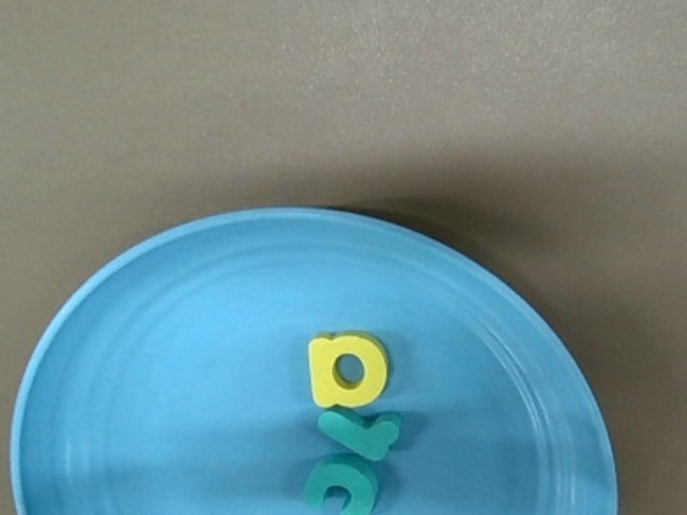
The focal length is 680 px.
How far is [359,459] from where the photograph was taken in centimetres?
23.0

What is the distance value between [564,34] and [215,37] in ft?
0.34

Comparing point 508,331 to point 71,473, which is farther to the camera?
point 71,473

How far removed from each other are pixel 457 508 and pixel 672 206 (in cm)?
12.3

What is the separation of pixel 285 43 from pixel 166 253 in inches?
2.86

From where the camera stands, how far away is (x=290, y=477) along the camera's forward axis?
23.6cm

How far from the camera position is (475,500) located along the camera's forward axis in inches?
8.86

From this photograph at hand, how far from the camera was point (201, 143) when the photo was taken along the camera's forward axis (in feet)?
0.73

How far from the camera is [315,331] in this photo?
8.80 inches

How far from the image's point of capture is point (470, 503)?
226mm

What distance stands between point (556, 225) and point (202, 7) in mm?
126

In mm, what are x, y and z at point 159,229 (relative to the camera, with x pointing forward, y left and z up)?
(232, 60, 9)

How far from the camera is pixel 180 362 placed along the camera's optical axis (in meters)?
0.23

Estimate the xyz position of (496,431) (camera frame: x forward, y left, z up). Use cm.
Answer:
(21.9, -5.1, -5.8)

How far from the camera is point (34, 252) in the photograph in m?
0.24

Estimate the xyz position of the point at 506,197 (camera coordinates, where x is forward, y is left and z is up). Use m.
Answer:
(0.212, -0.051, 0.018)

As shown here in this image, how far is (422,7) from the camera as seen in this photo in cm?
20.5

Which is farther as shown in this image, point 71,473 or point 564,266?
point 71,473

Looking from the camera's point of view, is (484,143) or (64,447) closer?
(484,143)

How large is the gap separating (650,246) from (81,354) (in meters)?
0.18

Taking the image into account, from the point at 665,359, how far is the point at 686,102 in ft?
0.27
